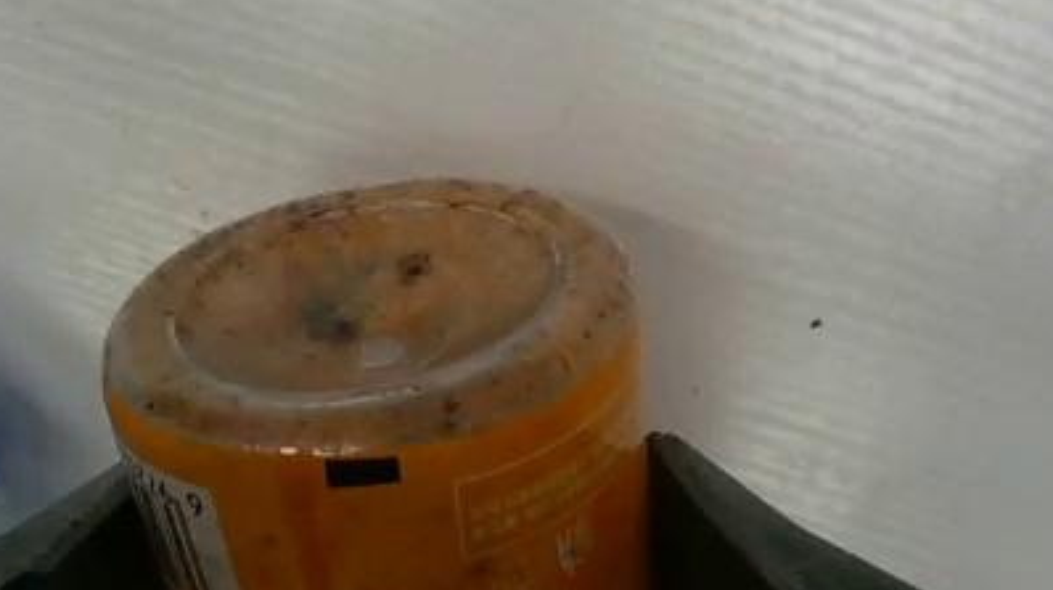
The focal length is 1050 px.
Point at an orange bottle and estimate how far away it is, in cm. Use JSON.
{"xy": [400, 556], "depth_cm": 11.0}
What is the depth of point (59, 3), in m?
0.166
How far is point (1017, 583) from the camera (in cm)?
18.0
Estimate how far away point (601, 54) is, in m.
0.162
